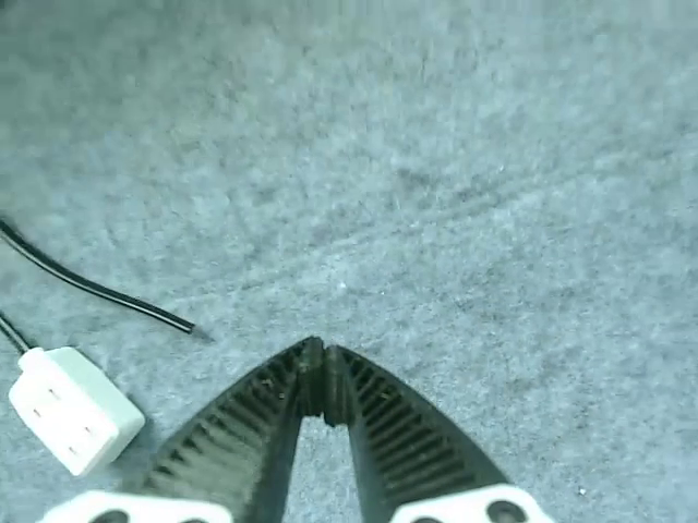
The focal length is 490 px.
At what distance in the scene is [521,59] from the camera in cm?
19.2

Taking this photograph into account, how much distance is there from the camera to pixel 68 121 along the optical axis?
214 millimetres

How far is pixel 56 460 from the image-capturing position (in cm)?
22.2

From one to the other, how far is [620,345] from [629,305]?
0.016 metres

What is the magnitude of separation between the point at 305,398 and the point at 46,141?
18.4 cm

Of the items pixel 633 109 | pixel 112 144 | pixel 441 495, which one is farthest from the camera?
pixel 112 144

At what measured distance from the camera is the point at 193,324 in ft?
0.685

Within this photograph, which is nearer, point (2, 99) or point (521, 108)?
point (521, 108)

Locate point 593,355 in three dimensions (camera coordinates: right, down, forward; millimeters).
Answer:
(92, 37, 195)

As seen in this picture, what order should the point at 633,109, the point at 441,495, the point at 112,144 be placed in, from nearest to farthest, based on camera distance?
the point at 441,495
the point at 633,109
the point at 112,144

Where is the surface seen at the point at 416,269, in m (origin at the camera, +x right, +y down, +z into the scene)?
(0.022, 0.003, 0.201)

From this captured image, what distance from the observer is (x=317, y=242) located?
205 mm

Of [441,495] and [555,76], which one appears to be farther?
[555,76]

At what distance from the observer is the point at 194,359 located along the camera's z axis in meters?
0.212

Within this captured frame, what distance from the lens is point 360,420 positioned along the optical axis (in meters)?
0.100

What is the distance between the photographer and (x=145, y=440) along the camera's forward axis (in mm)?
217

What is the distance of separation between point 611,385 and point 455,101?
12.8cm

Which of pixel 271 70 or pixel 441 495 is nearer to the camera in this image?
pixel 441 495

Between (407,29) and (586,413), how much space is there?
0.551ft

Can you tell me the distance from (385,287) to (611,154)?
0.101 meters

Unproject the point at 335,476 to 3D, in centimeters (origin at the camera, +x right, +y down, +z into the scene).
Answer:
(-1.1, 9.0, 20.7)

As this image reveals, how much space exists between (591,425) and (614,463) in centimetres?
1.7

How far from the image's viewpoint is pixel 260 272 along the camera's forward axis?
0.208 metres
